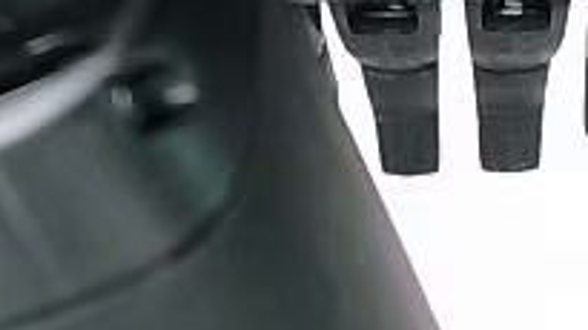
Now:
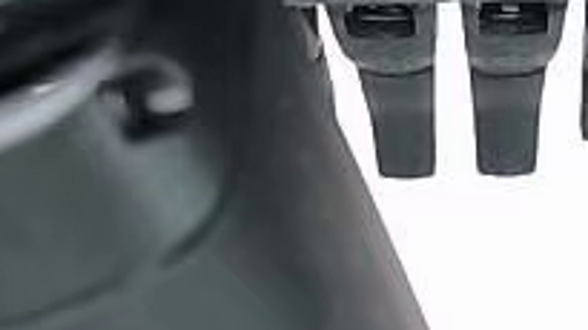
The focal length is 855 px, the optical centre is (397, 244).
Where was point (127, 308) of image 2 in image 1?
on the gripper
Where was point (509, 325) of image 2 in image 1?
out of view
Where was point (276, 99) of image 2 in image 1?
on the gripper
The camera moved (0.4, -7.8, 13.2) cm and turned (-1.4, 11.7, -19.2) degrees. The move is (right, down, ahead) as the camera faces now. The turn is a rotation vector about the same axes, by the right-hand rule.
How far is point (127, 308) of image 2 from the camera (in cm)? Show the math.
Match in image 1: it moves with the camera, so can't triangulate
Depth ≈ 6.1 cm
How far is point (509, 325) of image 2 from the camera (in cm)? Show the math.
Match in image 1: out of view, so can't triangulate
Depth ≈ 52.1 cm
